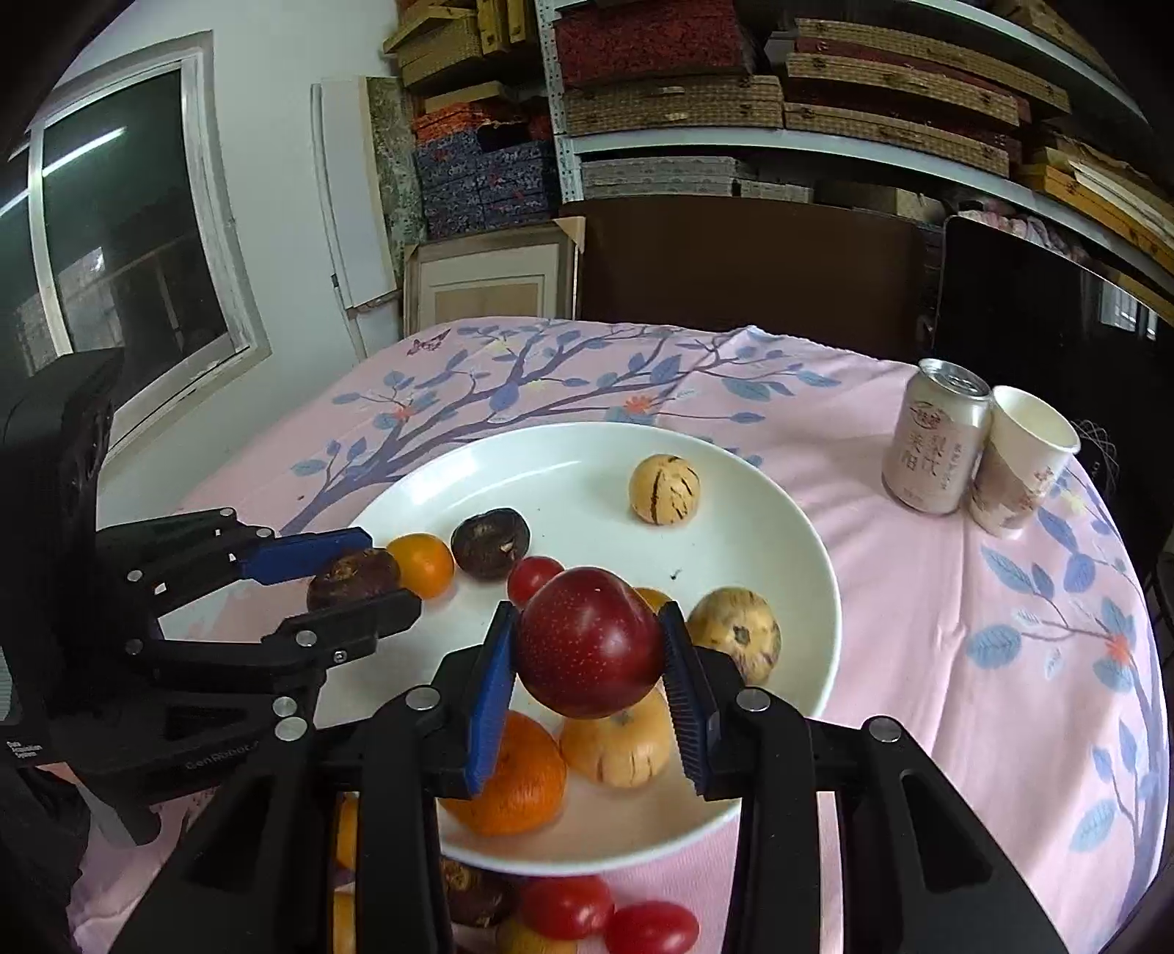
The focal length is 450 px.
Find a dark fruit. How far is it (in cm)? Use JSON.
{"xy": [491, 541], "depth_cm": 22.8}
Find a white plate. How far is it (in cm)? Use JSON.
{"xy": [564, 475], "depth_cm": 29.2}
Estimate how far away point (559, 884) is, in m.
0.10
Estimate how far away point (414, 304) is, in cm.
129.8
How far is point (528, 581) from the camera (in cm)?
20.1
